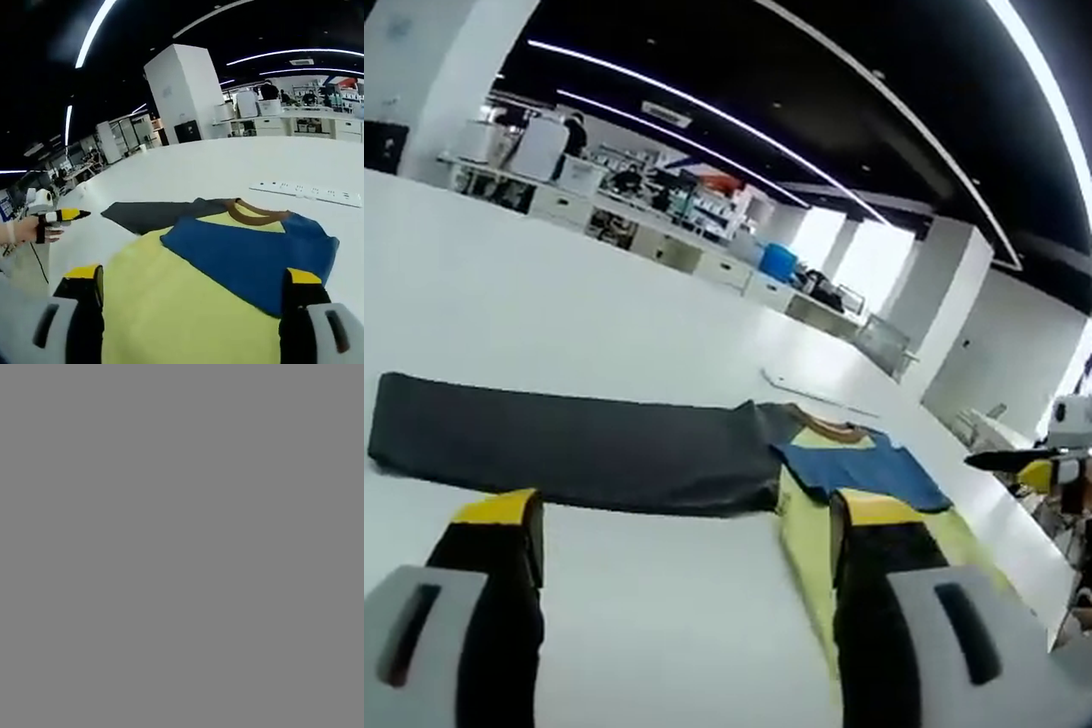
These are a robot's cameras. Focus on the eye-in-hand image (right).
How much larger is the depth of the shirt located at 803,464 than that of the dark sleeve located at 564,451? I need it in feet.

~0.4 ft

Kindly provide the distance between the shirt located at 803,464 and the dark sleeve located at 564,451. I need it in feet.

~0.8 ft

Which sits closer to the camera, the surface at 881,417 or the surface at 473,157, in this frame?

the surface at 881,417

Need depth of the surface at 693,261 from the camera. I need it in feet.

~7.9 ft

